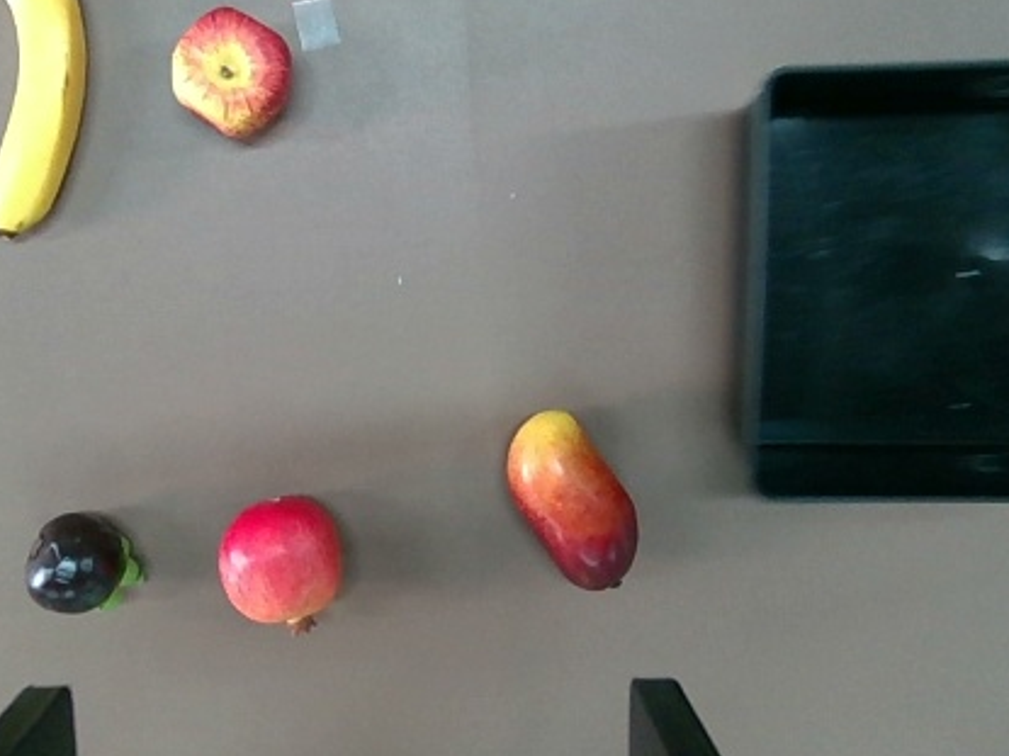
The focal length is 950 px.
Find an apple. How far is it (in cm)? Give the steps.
Position in the image: (234, 74)
Edges: (180, 37), (283, 106)
Span in pixels = √((283 − 180)² + (106 − 37)²) = 124 px
Physical span ≈ 6.8 cm
Distance from the camera = focal length × physical span / span in pixels = 950 × 6.8 / 124 = 52.1 cm
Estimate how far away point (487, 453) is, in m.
0.63
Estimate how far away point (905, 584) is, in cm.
65.1
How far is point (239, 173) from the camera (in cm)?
59.5
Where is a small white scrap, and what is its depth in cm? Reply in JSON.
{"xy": [314, 23], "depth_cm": 58.1}
